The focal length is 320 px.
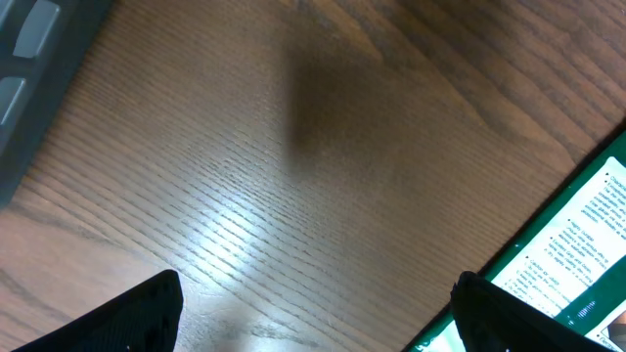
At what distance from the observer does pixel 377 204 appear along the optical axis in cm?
20.6

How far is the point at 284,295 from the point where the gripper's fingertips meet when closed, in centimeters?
13.0

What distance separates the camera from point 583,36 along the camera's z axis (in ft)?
0.629

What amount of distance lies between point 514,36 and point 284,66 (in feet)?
0.462

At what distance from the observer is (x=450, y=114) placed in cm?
19.8

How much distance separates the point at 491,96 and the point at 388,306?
153 mm

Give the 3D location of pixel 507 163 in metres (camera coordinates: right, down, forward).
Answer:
(0.124, -0.008, 0.203)

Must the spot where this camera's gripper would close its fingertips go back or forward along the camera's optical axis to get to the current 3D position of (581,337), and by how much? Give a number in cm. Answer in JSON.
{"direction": "back", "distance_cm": 3.7}

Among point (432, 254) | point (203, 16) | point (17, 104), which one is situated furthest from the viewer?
point (432, 254)

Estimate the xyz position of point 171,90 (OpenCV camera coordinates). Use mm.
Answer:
(-87, -52, 192)

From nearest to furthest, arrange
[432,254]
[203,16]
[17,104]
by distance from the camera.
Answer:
[17,104], [203,16], [432,254]

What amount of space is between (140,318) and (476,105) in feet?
0.668

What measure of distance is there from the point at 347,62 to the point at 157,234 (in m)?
0.163

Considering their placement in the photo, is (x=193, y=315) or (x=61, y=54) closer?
(x=61, y=54)

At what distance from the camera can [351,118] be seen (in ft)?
0.646

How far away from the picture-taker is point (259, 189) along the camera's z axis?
0.203 m

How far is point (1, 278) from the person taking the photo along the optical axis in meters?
0.209

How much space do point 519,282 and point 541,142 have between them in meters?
0.091

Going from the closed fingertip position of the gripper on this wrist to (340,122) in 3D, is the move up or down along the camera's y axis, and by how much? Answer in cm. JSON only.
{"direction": "up", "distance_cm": 6.7}

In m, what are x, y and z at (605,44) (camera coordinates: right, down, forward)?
(0.178, -0.081, 0.193)

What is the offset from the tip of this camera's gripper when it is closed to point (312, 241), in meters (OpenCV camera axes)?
(-0.001, 0.009, 0.113)

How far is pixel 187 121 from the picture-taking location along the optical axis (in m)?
0.195

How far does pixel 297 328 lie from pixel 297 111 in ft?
0.479

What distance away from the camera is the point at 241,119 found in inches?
7.70

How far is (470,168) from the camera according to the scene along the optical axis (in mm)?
203

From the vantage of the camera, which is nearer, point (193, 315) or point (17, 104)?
point (17, 104)

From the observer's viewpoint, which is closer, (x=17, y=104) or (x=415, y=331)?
(x=17, y=104)
